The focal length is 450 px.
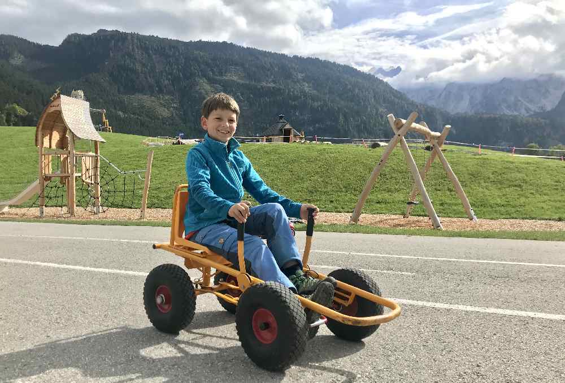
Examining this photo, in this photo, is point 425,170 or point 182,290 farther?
point 425,170

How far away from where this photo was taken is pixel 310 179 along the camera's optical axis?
20859 mm

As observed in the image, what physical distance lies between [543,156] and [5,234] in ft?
125

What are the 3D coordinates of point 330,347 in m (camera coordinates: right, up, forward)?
(0.35, -1.13, 3.30)

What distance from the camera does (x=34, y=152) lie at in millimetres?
33375

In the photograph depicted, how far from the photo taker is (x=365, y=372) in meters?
2.85

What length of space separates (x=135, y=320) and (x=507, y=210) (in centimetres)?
1451

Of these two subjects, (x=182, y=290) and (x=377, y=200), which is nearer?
(x=182, y=290)

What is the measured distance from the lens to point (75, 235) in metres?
9.58

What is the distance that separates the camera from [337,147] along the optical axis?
94.8 feet

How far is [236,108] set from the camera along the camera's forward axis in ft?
12.4

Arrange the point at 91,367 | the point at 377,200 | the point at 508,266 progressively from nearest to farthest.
the point at 91,367 < the point at 508,266 < the point at 377,200

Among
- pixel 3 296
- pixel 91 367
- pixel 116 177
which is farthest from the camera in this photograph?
pixel 116 177

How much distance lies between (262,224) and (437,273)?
330 cm

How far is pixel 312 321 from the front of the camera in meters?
3.01

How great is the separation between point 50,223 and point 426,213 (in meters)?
11.6

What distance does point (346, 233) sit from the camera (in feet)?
34.1

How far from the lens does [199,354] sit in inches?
125

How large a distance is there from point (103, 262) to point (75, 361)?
364cm

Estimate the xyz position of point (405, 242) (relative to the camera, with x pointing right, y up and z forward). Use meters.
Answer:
(2.35, -0.98, 8.66)

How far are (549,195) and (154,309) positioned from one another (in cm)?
1788

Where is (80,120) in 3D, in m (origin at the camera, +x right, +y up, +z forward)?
(-7.16, 2.51, 16.08)

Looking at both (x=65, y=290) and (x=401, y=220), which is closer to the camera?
(x=65, y=290)
